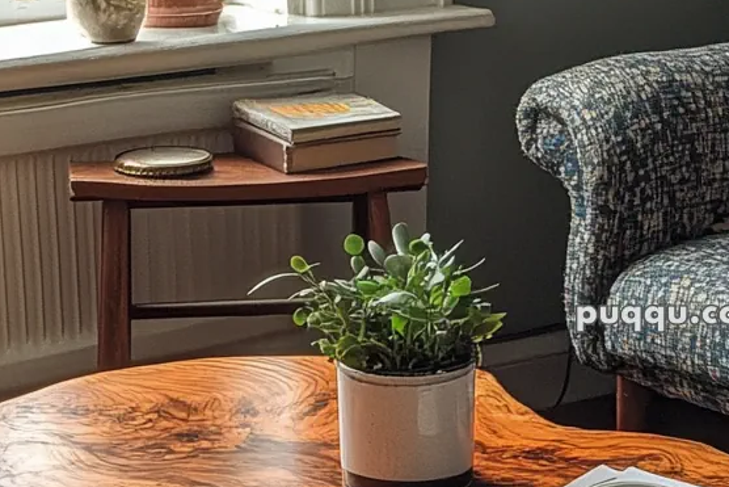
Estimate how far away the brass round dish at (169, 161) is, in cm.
290.4
